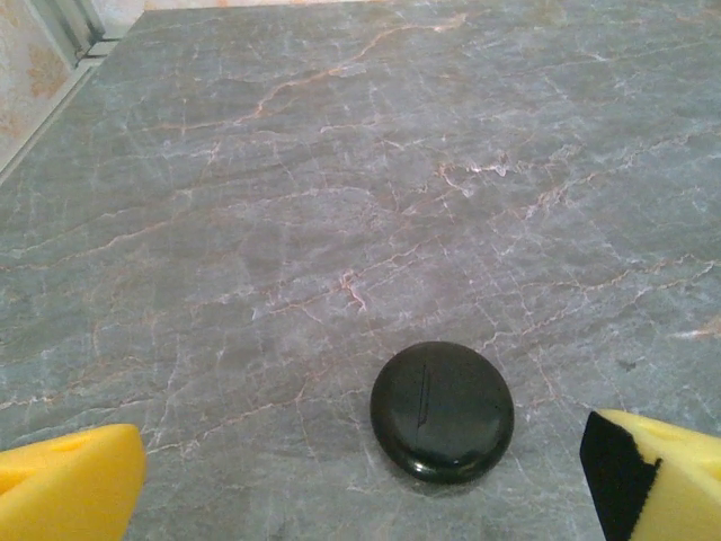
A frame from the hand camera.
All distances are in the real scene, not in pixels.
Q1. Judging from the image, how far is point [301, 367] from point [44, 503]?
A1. 11.9 cm

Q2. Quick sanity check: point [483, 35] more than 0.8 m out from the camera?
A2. nope

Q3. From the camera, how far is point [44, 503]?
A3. 6.5 cm

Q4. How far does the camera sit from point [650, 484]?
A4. 7.1 cm

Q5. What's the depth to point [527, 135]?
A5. 25.6 cm

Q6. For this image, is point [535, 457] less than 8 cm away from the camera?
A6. nope

